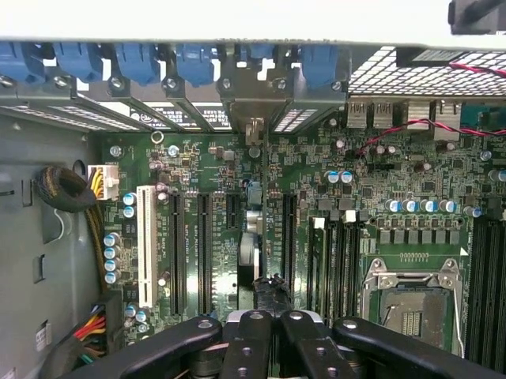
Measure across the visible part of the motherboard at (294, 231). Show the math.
Real span ≈ 27.3 cm
Edge pixels: (106, 225), (472, 237)
Apparent span = √((472 - 106)² + (237 - 225)²) = 366 px
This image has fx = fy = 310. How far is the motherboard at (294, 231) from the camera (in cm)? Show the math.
Depth = focal length × real span / apparent span = 310 × 27.3 / 366 = 23.1 cm
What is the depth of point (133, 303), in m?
0.228
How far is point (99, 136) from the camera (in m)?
0.220
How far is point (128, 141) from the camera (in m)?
0.222
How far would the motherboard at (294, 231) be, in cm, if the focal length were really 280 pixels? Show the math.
Depth = focal length × real span / apparent span = 280 × 27.3 / 366 = 20.9 cm
